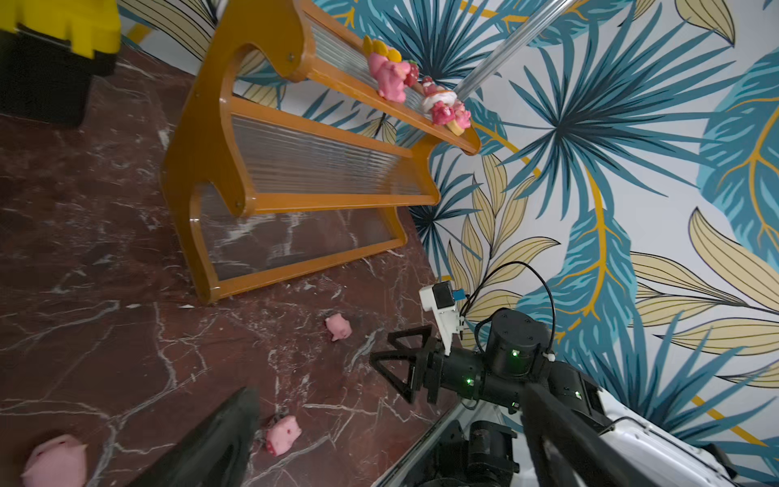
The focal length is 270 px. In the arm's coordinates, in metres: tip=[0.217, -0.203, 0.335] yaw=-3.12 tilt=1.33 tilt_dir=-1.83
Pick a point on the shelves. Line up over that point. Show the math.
Shelves: pixel (202, 138)
Where the gripper would land: (136, 465)
Error right in the picture: about -0.103 m, after correcting for the viewing angle (in raw pixels, the point is right of the landing spot)
Error up in the picture: about 0.251 m
Picture right, in the arm's axes = (cos(yaw), sin(yaw)) = (cos(-3.12), sin(-3.12)) = (-1.000, -0.022)
Picture up, in the arm's axes = (-sin(yaw), cos(yaw)) = (0.022, -1.000)
Move = error right * picture right + error up * picture up = -0.103 * (-1.000, -0.022) + 0.251 * (0.022, -1.000) = (0.109, -0.249) m
Goal = tip + move = (0.217, -0.203) + (0.109, -0.249) = (0.326, -0.452) m
Distance to move = sqrt(0.109^2 + (-0.249)^2) = 0.272 m
Already lined up (within 0.02 m)? 0.272 >= 0.02, so no
